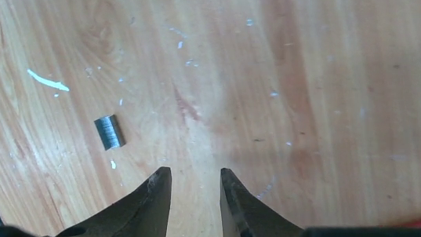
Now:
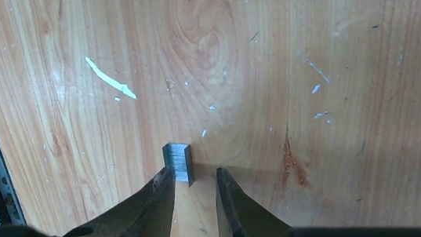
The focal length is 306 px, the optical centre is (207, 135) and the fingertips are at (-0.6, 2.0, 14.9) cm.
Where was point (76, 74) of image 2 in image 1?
[23, 85]
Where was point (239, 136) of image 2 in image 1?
[144, 96]
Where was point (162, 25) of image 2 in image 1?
[73, 30]
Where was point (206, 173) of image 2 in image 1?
[131, 133]
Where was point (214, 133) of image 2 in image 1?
[127, 99]
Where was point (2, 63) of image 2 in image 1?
out of view
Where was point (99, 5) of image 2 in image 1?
[29, 27]
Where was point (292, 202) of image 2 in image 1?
[194, 137]
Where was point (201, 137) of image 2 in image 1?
[119, 106]
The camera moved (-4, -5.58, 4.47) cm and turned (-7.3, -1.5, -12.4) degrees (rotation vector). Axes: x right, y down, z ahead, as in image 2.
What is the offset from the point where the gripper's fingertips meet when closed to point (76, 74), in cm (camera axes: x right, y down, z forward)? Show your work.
Match in image 1: (23, 85)
Lens distortion: small
Without the rotation = (23, 85) rotated by (7.3, 1.5, 12.4) degrees = (47, 6)
Parallax in y = 6 − 74 = -68 px
Pixels from centre = 6 − 135 = -129 px
Depth = (focal length × move down − pixels from centre × move ahead) ÷ parallax = (306 × (-5.58) − (-129) × 4.47) ÷ (-68) = (-1707.48 − (-576.63)) ÷ (-68) = -1130.85 ÷ (-68) = 16.6 cm
Right of the camera = (x − centre x) × depth ÷ focal length = (76 − 207) × 16.6 ÷ 306 = -7.1 cm
Down from the camera = (y − centre y) × depth ÷ focal length = (74 − 135) × 16.6 ÷ 306 = -3.3 cm
Offset = (right, down, depth) − fingertips = (-7.1, -3.3, 16.6) − (-0.6, 2.0, 14.9) = (-6.5, -5.3, 1.7) cm
Between the fingers? no
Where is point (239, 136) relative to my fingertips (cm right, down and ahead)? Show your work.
Match in image 1: (144, 96)
Lens distortion: small
Without the rotation = (144, 96) rotated by (7.3, 1.5, 12.4) degrees = (165, 44)
Parallax in y = 44 − 136 = -92 px
Pixels from centre = 44 − 135 = -91 px
Depth = (focal length × move down − pixels from centre × move ahead) ÷ parallax = (306 × (-5.58) − (-91) × 4.47) ÷ (-92) = (-1707.48 − (-406.77)) ÷ (-92) = -1300.71 ÷ (-92) = 14.1 cm
Right of the camera = (x − centre x) × depth ÷ focal length = (239 − 207) × 14.1 ÷ 306 = 1.5 cm
Down from the camera = (y − centre y) × depth ÷ focal length = (136 − 135) × 14.1 ÷ 306 = 0.0 cm
Offset = (right, down, depth) − fingertips = (1.5, 0.0, 14.1) − (-0.6, 2.0, 14.9) = (2.1, -2.0, -0.8) cm
Between the fingers? no
